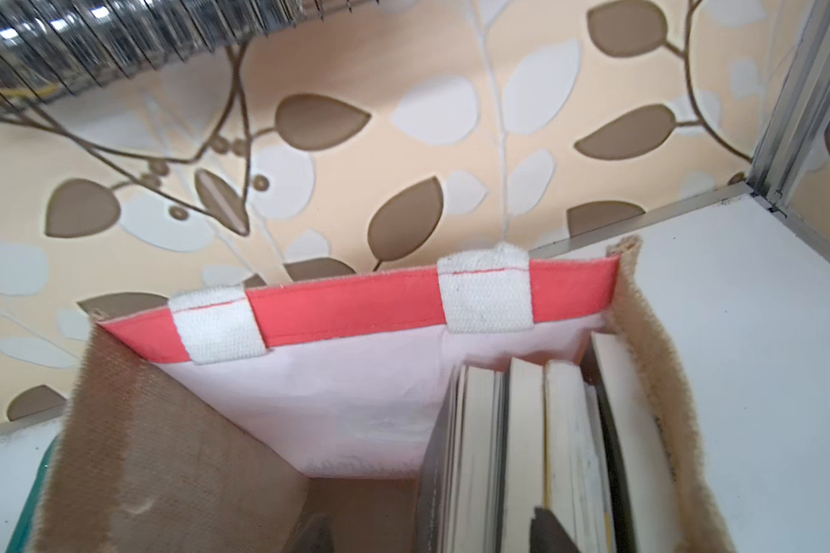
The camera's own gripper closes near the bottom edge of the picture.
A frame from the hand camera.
tool tip to the bag located at (254, 406)	18.5 cm.
